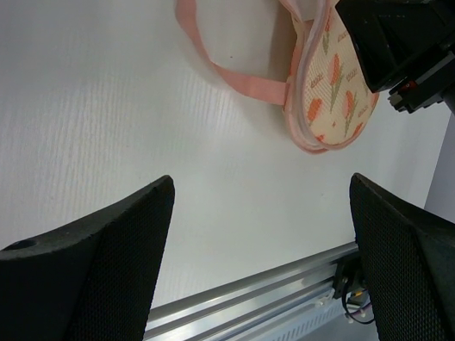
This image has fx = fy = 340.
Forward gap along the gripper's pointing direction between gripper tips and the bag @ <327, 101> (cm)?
Depth-wise, along the approach, the bag @ <327, 101> lies in front of the fingers by 14.5 cm.
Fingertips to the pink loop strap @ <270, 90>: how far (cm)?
The Euclidean distance from the gripper fingertips to the pink loop strap @ <270, 90> is 16.1 cm.
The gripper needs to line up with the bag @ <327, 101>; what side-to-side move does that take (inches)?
Compared with the fingertips, the bag @ <327, 101> sits off to the side by 2.5 in right.
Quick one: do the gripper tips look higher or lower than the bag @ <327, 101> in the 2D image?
In the 2D image, the gripper tips appear lower than the bag @ <327, 101>.
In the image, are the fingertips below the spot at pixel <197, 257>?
No.
